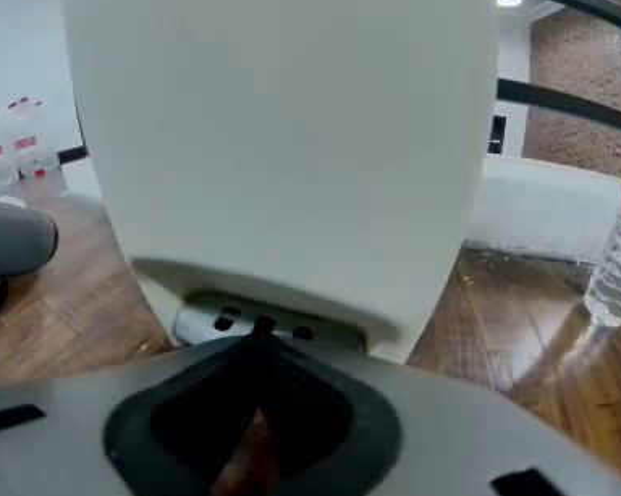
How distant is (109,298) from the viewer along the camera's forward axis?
20.4 cm

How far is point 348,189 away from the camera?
0.223ft

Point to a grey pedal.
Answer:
(220, 323)

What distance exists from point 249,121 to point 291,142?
13 mm

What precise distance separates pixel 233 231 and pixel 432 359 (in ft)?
0.606

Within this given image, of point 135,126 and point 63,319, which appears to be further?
point 63,319

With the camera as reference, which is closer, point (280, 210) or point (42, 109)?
point (280, 210)

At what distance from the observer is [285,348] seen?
0.312ft

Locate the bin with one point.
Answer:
(278, 52)

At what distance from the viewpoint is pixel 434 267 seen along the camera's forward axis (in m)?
0.081

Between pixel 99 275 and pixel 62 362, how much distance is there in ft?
0.441

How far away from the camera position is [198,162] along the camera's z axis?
67mm

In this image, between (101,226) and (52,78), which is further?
(52,78)

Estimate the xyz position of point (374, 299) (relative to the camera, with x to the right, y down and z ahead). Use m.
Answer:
(0.024, 0.019, 0.091)

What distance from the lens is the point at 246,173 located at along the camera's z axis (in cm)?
6.8

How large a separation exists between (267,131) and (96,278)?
0.306m

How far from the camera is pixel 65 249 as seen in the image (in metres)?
0.270

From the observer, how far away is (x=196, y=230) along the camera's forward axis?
8.3 centimetres

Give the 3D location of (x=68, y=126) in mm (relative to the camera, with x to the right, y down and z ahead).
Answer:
(-1784, -894, 1131)
